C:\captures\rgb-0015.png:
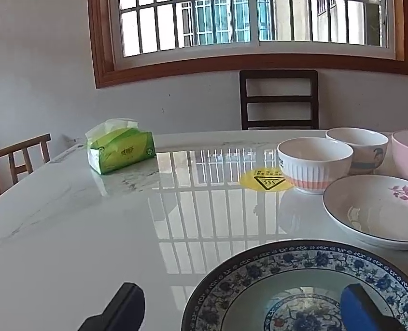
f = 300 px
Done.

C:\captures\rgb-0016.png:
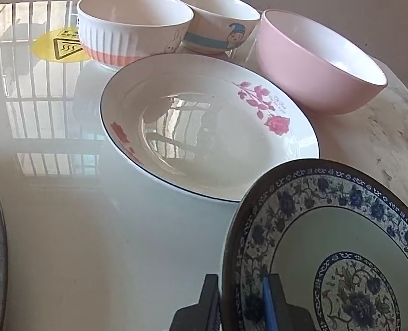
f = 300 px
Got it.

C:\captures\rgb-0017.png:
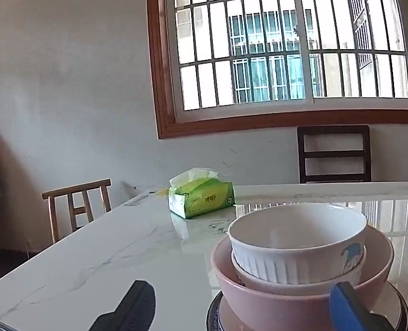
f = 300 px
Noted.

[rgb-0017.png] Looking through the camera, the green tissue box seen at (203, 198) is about 25.7 inches away.
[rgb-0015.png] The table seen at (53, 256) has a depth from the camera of 13.4 inches.
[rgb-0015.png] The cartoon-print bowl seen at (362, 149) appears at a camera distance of 16.4 inches.
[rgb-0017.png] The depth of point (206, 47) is 63.3 inches.
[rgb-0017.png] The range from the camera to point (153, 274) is 16.2 inches.
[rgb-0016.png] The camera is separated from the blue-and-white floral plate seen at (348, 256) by 6.5 inches.
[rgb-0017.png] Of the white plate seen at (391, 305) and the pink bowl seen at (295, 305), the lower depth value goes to the pink bowl.
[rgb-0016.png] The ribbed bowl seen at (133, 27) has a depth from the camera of 8.6 inches.
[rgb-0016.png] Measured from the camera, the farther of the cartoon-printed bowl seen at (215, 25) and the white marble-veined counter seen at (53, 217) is the cartoon-printed bowl.
